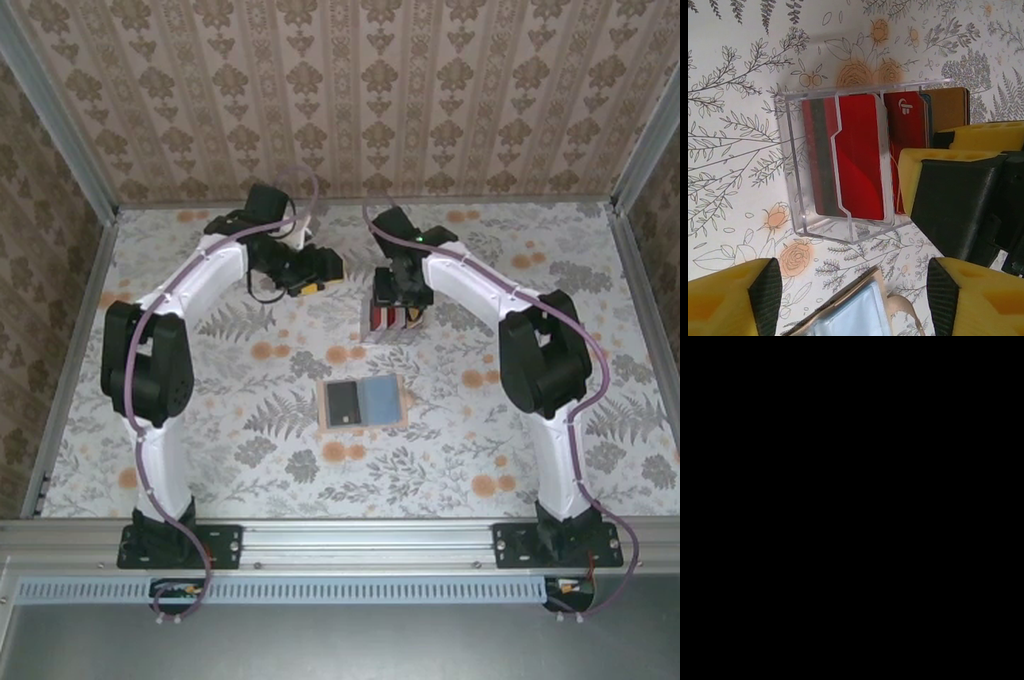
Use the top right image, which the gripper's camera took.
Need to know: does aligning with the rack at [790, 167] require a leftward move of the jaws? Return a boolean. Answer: True
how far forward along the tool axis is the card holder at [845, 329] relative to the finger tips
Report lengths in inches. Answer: 4.3 in.
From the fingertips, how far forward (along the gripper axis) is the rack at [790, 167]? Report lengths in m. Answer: 0.128 m.
